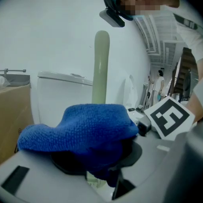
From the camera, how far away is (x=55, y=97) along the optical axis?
0.682ft

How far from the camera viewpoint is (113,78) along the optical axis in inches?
28.56

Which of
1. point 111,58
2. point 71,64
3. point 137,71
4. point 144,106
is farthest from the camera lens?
point 144,106

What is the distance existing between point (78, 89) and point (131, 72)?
112.0 cm

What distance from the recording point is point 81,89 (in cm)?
28.1

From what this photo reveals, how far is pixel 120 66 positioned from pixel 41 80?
901mm

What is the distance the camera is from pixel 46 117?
0.640 feet

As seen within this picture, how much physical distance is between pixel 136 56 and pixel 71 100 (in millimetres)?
1594

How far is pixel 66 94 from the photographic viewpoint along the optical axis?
0.24 meters

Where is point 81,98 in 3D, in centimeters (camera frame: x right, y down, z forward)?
(-10.1, -1.3, 29.6)

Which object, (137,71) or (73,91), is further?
(137,71)

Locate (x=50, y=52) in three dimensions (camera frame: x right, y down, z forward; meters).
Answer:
(-0.339, -0.344, 0.253)

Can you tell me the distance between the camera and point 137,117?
84.8 centimetres

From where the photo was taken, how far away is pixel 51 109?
204 millimetres

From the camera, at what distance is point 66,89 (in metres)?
0.23

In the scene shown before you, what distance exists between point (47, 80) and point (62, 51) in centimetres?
32.8

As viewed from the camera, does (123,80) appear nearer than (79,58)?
No
